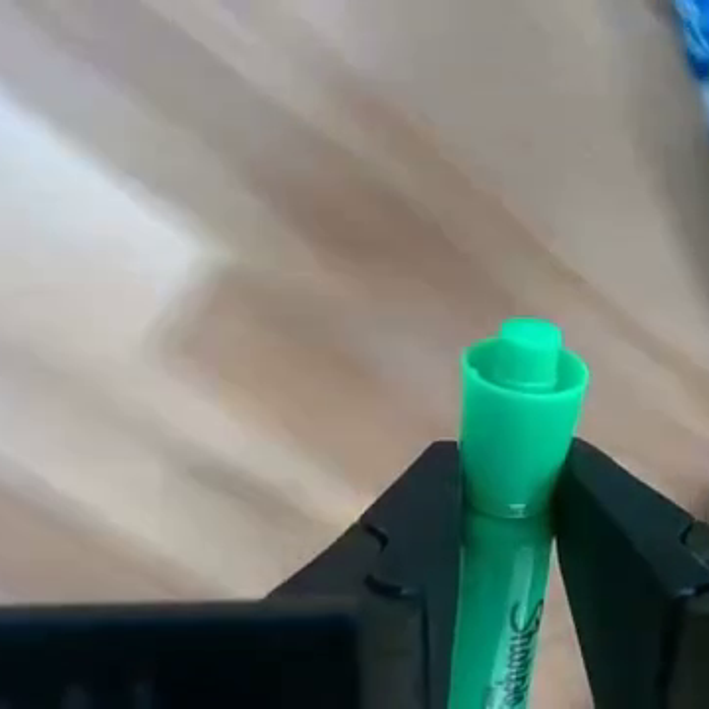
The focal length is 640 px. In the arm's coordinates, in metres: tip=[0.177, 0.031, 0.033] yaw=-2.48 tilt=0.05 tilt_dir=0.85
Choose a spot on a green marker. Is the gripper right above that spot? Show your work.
Green marker: pixel (516, 422)
Where the gripper would land: (510, 462)
Error right in the picture: about -0.001 m
Error up in the picture: about 0.017 m
Picture right, in the arm's axes = (cos(yaw), sin(yaw)) = (cos(-2.48), sin(-2.48)) = (-0.789, -0.614)
Picture up, in the arm's axes = (-sin(yaw), cos(yaw)) = (0.614, -0.789)
Move = error right * picture right + error up * picture up = -0.001 * (-0.789, -0.614) + 0.017 * (0.614, -0.789) = (0.011, -0.013) m
New position = tip + move = (0.177, 0.031) + (0.011, -0.013) = (0.188, 0.018) m
Length of the move = sqrt(0.011^2 + (-0.013)^2) = 0.017 m
Lined up (within 0.02 m)? 0.017 < 0.02, so yes
